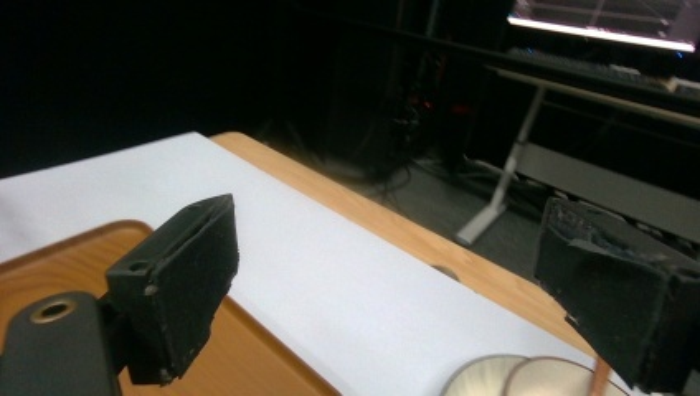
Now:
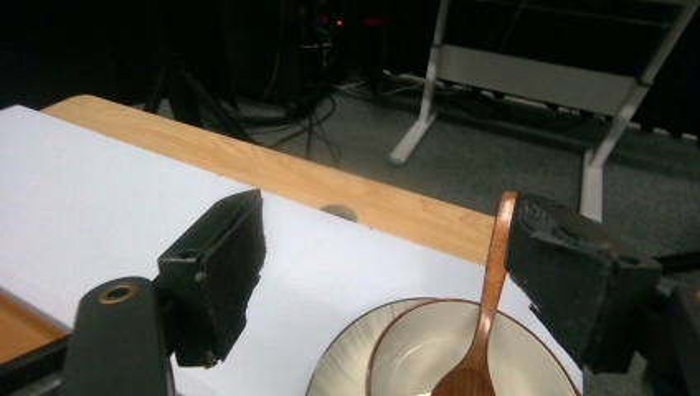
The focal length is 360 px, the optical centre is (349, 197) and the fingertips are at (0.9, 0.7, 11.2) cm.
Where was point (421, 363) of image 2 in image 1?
out of view
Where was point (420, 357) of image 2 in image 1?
out of view
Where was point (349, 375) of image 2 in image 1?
out of view
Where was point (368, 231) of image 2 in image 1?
[474, 295]
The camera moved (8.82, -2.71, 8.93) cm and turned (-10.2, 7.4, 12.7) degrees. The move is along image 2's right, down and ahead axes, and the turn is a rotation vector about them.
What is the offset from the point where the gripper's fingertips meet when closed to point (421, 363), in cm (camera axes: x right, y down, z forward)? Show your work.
Match in image 1: out of view, so can't triangulate
Depth by eye ≈ 22.2 cm
Right of the camera = (x − centre x) × depth / focal length = (421 − 349) × 22.2 / 360 = 4.4 cm
Down from the camera = (y − centre y) × depth / focal length = (363 − 197) × 22.2 / 360 = 10.2 cm
Offset = (right, down, depth) − fingertips = (4.4, 10.2, 22.2) − (0.9, 0.7, 11.2) = (3.5, 9.5, 11.0) cm
Is that point where the fingertips would close? no
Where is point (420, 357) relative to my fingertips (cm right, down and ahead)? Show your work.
Match in image 1: out of view, so can't triangulate
Depth by eye ≈ 22.4 cm
Right of the camera = (x − centre x) × depth / focal length = (420 − 349) × 22.4 / 360 = 4.4 cm
Down from the camera = (y − centre y) × depth / focal length = (357 − 197) × 22.4 / 360 = 10.0 cm
Offset = (right, down, depth) − fingertips = (4.4, 10.0, 22.4) − (0.9, 0.7, 11.2) = (3.5, 9.3, 11.2) cm
Is that point where the fingertips would close? no
